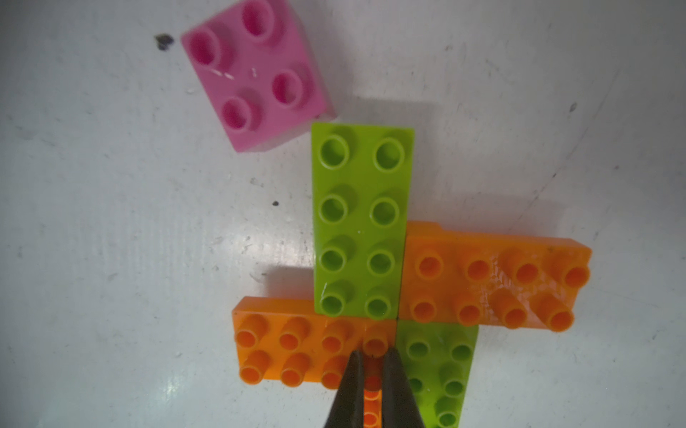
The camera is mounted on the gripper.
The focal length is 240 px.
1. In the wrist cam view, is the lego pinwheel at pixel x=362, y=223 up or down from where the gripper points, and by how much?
Looks like 5.0 cm up.
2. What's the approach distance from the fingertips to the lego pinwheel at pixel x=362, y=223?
That'd be 1.1 cm.
